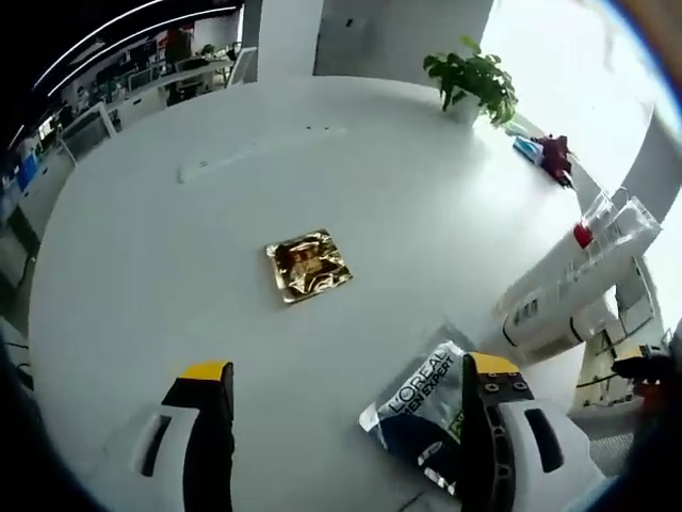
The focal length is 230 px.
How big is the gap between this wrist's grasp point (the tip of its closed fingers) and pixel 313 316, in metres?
0.056

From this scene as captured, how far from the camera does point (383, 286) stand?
0.657ft

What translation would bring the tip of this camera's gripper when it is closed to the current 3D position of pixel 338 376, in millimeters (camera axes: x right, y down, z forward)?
(-3, 38, 26)

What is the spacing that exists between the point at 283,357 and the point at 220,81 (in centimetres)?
412.2

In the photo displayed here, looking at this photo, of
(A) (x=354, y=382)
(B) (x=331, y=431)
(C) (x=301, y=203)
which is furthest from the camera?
(C) (x=301, y=203)

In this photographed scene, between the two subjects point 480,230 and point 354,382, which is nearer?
point 354,382

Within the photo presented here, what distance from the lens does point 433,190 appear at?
1.004 feet

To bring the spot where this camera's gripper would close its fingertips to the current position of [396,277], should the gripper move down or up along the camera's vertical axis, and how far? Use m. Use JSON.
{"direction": "up", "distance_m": 0.030}

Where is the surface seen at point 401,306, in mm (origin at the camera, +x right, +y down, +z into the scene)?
(49, 45, 190)

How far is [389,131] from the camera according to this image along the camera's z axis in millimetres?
419

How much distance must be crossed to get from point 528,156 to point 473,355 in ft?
3.261

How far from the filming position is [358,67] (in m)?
2.134

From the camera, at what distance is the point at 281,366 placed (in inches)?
5.82

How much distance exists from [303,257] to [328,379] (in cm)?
10.8

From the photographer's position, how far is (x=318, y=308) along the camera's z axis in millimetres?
179

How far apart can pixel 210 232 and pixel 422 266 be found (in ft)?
0.735

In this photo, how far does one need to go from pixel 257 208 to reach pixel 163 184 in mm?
182

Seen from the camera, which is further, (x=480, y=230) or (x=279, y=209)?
(x=480, y=230)

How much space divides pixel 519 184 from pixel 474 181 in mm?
216

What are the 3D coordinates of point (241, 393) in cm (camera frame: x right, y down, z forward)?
(-7.6, 10.0, 13.0)

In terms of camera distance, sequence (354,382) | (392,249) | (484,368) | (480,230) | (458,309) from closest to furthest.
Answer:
1. (484,368)
2. (354,382)
3. (458,309)
4. (392,249)
5. (480,230)

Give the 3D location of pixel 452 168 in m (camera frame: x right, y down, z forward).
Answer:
(0.202, -0.165, 0.370)

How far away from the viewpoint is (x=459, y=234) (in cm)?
25.9

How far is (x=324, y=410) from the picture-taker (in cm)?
13.3

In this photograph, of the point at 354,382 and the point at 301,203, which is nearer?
the point at 354,382

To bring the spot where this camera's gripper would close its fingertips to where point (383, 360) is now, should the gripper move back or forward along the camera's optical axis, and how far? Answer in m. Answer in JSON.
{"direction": "forward", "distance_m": 0.037}

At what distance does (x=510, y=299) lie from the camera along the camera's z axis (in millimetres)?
187
